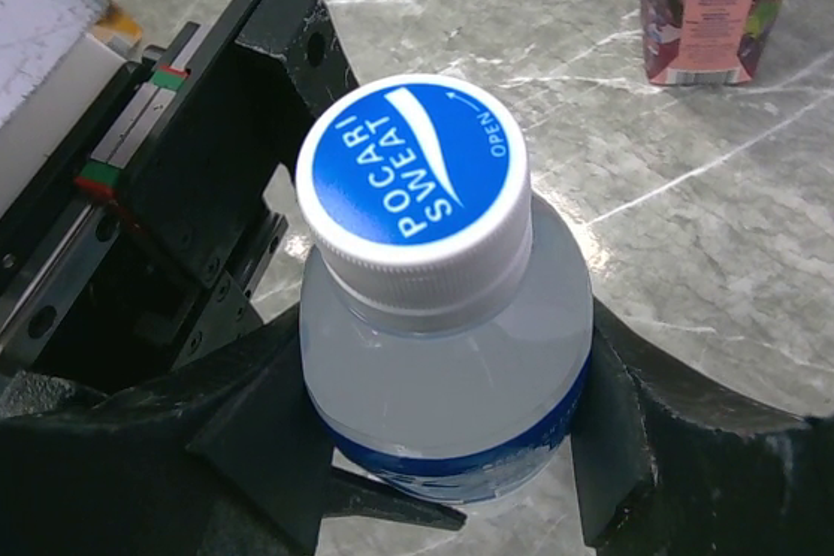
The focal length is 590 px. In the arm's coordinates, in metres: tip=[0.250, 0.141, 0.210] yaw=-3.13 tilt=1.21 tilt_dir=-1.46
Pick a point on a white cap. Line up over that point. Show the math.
White cap: pixel (413, 183)
Where the gripper would land: (566, 363)
Offset right in the picture ≈ 0.020 m, ignoring height (the point only appears left of the landing spot because of the viewpoint)
Offset up in the picture ≈ -0.001 m
Picture right, in the arm's axes = (cos(yaw), sin(yaw)) = (cos(-3.13), sin(-3.13)) = (-1.000, -0.012)
Picture up, in the arm's axes = (-sin(yaw), cos(yaw)) = (0.012, -1.000)
Move = offset right · picture right + offset up · picture up = 0.020 · (-1.000, -0.012) + (-0.001) · (0.012, -1.000) = (-0.020, 0.001) m
Goal = tip + move = (0.250, 0.141) + (-0.020, 0.001) = (0.230, 0.142) m
Distance to move = √((-0.020)² + 0.001²) = 0.02002 m
Lined up before the move (within 0.02 m)? 0.02002 ≥ 0.02, so no
